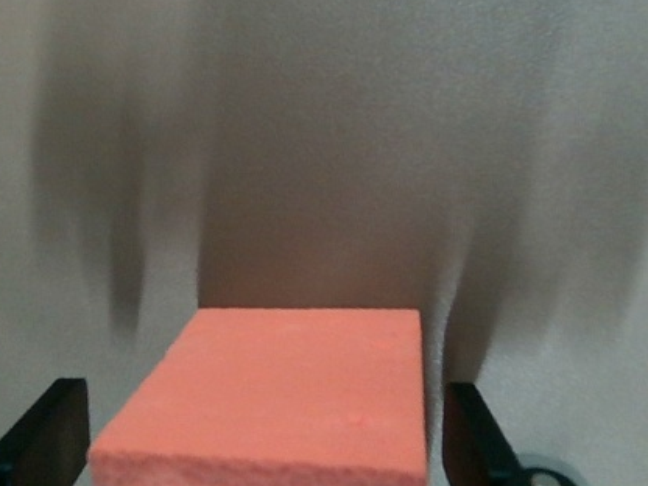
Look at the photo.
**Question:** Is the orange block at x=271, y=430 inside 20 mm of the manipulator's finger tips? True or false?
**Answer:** False

